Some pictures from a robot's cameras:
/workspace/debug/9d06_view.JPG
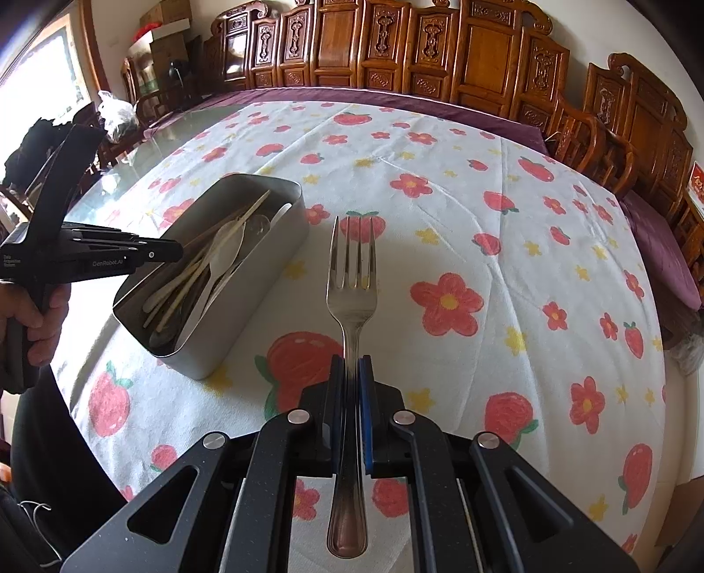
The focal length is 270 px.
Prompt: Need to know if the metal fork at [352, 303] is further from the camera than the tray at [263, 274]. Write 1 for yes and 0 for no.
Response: 0

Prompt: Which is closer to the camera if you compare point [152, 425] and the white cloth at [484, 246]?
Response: point [152, 425]

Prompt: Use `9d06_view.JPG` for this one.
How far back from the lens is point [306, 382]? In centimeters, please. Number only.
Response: 20.3

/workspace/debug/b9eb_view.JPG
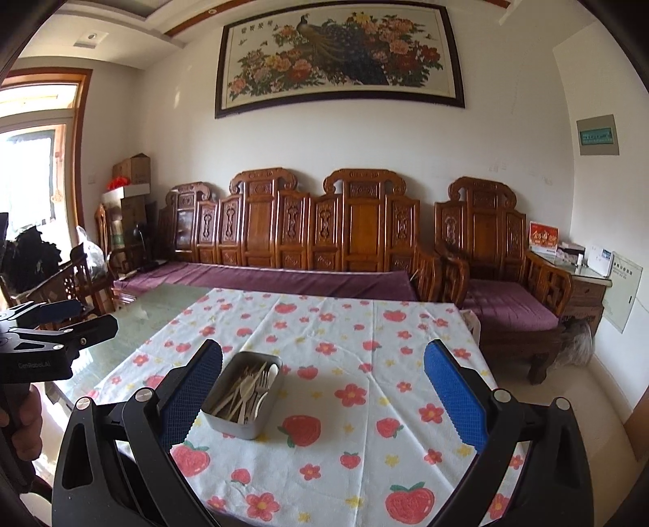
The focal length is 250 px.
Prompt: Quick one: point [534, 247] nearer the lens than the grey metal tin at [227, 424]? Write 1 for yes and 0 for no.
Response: 0

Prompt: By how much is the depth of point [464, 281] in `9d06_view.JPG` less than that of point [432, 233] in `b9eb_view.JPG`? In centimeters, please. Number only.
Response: 128.6

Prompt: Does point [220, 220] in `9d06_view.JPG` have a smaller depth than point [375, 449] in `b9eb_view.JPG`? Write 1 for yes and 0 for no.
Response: 1

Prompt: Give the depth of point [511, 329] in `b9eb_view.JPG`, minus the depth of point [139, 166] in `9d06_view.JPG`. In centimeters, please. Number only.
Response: 38.1

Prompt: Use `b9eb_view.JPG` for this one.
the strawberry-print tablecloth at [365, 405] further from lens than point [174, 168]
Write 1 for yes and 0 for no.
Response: 0

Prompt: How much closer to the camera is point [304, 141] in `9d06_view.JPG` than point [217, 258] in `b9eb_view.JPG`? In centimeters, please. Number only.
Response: 135.1

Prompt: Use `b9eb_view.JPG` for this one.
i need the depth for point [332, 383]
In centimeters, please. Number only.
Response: 54.2

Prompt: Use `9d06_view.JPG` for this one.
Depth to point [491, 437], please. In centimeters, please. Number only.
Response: 6.5

